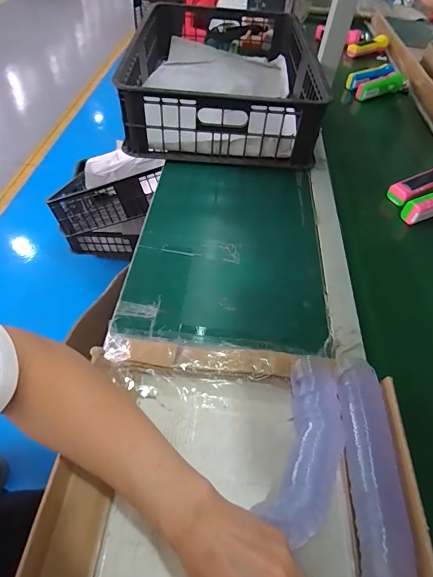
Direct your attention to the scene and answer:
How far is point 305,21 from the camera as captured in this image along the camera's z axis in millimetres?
1453

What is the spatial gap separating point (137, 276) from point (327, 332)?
0.28 meters

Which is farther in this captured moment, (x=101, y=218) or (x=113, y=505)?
(x=101, y=218)

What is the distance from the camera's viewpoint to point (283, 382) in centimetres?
41.7

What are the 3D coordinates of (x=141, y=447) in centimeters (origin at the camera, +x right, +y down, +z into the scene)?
(-6.0, 12.8, 28.5)

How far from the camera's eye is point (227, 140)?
0.69 metres

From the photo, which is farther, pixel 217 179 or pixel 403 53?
pixel 403 53

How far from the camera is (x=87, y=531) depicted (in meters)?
0.33

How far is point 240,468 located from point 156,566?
11.3 cm

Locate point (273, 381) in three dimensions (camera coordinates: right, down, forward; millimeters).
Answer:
(69, 111, 419)

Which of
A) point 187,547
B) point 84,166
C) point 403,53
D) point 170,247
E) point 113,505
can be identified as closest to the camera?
point 187,547

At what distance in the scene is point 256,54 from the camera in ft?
3.63

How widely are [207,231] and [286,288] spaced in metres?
0.17

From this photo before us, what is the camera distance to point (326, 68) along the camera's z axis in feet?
2.52

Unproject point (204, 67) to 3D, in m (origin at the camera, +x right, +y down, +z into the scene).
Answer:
(-0.037, -0.665, 1.059)

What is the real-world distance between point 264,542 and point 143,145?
67.5 centimetres

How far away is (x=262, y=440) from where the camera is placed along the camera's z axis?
388 mm

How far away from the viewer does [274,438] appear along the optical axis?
39.0 centimetres

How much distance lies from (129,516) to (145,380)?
0.14 metres

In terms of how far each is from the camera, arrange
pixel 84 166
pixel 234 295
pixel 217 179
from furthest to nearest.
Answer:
pixel 84 166
pixel 217 179
pixel 234 295

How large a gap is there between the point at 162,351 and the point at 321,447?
8.11 inches

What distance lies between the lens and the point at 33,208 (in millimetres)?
2301

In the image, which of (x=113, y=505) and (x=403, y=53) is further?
(x=403, y=53)
